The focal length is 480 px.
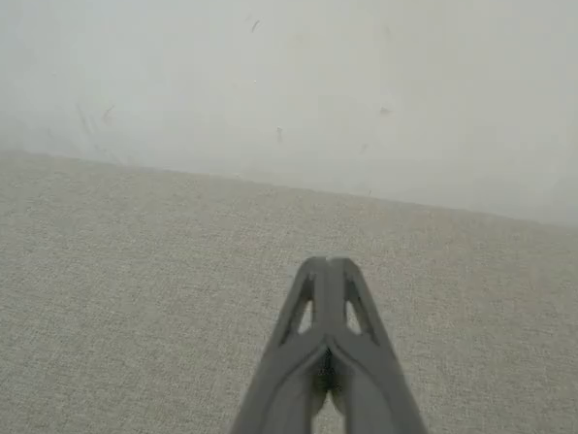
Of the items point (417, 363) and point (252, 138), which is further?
point (252, 138)

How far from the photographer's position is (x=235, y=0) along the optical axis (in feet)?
1.706

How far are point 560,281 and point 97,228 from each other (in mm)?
364

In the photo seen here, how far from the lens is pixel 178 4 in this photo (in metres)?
0.537

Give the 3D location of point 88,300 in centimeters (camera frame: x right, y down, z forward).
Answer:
(-12.8, 5.3, 31.9)

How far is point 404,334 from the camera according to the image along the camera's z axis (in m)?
0.299

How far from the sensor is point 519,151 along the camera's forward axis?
0.538 metres

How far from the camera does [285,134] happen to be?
0.597 m

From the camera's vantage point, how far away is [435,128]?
547 millimetres

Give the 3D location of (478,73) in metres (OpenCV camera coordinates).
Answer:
(0.204, -0.155, 0.501)

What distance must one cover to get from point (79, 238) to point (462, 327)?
0.936 feet

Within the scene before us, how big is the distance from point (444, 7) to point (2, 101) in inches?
22.75

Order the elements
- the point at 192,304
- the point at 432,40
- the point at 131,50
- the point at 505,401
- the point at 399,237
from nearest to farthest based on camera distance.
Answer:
the point at 505,401, the point at 192,304, the point at 399,237, the point at 432,40, the point at 131,50

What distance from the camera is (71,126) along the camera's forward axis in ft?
2.184

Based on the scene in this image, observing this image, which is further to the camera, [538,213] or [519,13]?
[538,213]

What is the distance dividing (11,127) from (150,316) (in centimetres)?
51.9

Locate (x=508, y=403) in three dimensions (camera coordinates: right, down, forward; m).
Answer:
(0.122, 0.105, 0.260)

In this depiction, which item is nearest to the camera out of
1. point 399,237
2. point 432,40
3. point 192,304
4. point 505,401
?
point 505,401

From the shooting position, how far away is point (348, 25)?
507 mm

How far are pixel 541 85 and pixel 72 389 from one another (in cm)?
50.4

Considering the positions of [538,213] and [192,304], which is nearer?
[192,304]

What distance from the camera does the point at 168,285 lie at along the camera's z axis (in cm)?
33.2

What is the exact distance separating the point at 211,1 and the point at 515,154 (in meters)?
0.384
